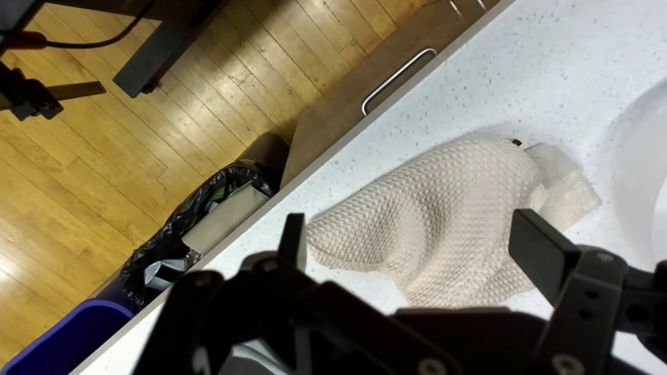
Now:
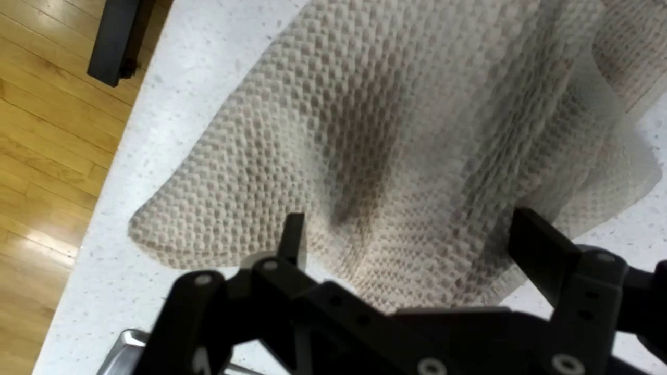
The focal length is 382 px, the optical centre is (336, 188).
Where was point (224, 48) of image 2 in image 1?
[369, 165]
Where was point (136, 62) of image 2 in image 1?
[158, 82]
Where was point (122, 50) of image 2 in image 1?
[153, 72]
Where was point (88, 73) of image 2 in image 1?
[114, 80]
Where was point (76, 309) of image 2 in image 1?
hidden
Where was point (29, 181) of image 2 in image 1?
[2, 156]
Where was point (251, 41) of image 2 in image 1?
[383, 166]
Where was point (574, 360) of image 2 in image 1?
on the gripper
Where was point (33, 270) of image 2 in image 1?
out of view
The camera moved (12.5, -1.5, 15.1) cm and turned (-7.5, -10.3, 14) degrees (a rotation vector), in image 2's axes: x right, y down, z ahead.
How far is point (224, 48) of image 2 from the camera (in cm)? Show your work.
In image 1: (369, 165)
Lens distortion: small
Corrected for the turn = (369, 165) rotated by (7.5, 10.3, -14) degrees = (427, 97)
Disparity in x = 427 - 224 = 203 px
Pixels from centre = 427 - 336 = 91 px
Depth = (focal length × move right - pixels from centre × move ahead) / disparity = (382 × 12.5 - 91 × 15.1) / 203 = (4775 - 1374.1) / 203 = 3400.9 / 203 = 16.8 cm
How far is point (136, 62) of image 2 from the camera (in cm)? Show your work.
In image 1: (158, 82)
Lens distortion: small
Corrected for the turn = (158, 82) rotated by (7.5, 10.3, -14) degrees = (205, 73)
Disparity in x = 205 - 136 = 69 px
Pixels from centre = 205 - 336 = -131 px
Depth = (focal length × move right - pixels from centre × move ahead) / disparity = (382 × 12.5 - (-131) × 15.1) / 69 = (4775 - (-1978.1)) / 69 = 6753.1 / 69 = 97.9 cm
